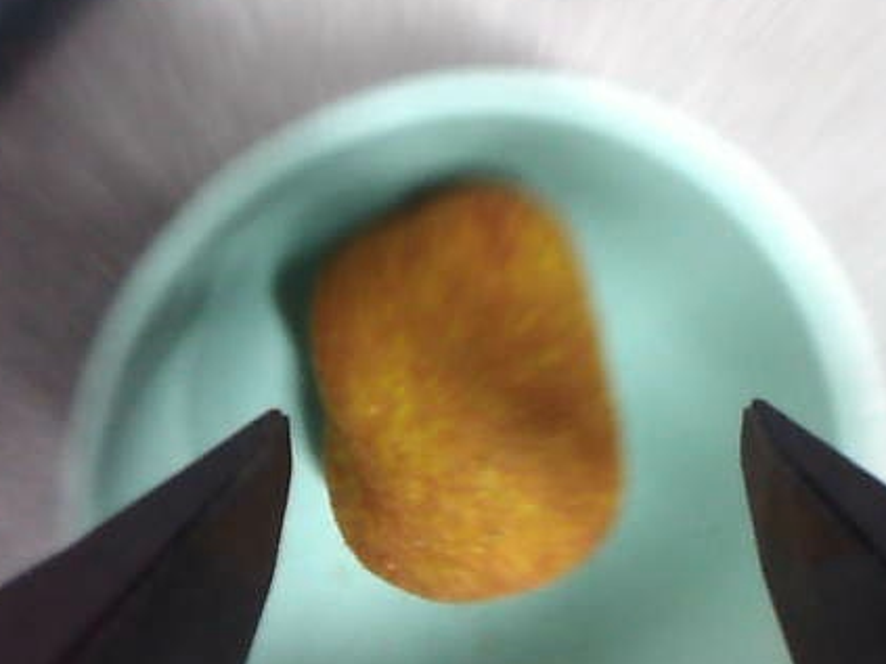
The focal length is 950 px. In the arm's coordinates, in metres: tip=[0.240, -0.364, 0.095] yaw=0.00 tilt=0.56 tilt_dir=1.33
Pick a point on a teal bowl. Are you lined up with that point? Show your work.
Teal bowl: pixel (725, 306)
Going straight down, the gripper lands at: (501, 424)
Gap right in the image ≈ 0.044 m
Gap up in the image ≈ 0.020 m
Image right, in the arm's axes = (cos(yaw), sin(yaw)) = (cos(0.00), sin(0.00)) = (1.000, 0.000)
Image up, in the arm's axes = (-sin(yaw), cos(yaw)) = (0.000, 1.000)
Move = gap right × image right + gap up × image up = 0.044 × (1.000, 0.000) + 0.020 × (0.000, 1.000) = (0.044, 0.020) m
Target = tip + move = (0.240, -0.364) + (0.044, 0.020) = (0.284, -0.344) m
Distance to move = √(0.044² + 0.020²) = 0.048 m
Lined up (within 0.02 m)? 0.048 ≥ 0.02, so no
